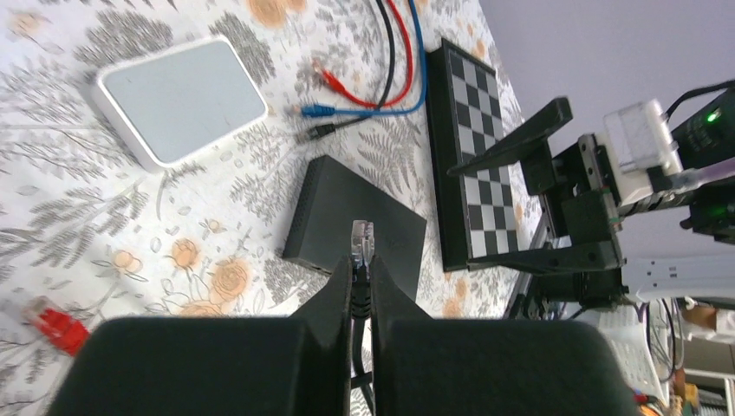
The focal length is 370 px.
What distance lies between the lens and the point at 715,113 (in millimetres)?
258

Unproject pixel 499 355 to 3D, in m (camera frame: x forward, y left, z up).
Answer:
(0.032, -0.011, -0.012)

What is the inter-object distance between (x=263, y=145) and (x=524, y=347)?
12.51 inches

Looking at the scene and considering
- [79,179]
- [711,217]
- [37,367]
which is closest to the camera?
[37,367]

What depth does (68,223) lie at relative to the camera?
220mm

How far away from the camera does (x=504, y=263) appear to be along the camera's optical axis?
34.0 centimetres

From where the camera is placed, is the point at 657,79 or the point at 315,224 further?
the point at 657,79

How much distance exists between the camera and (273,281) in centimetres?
31.2

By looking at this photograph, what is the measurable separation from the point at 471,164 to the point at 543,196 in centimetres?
7.9

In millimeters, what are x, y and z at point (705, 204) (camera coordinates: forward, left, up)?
(320, -292, 7)

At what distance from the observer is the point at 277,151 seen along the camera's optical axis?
1.094ft

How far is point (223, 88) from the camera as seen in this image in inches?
11.01

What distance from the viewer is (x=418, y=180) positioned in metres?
0.480

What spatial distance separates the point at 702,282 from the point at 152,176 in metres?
0.674

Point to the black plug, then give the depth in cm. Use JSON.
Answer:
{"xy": [361, 236], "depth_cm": 14.2}

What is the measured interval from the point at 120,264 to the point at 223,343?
0.823 ft

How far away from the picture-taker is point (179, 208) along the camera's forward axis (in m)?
0.266

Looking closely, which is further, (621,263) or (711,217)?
(711,217)
